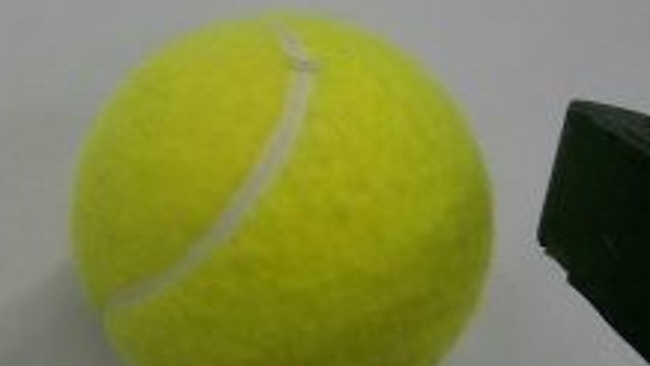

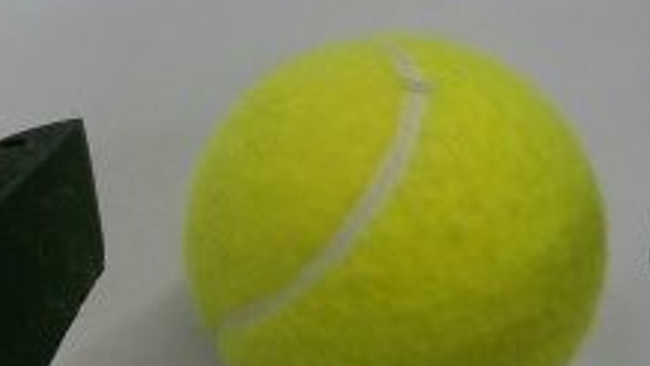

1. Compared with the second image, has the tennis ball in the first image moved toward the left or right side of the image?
Left.
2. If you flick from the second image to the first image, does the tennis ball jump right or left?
Left.
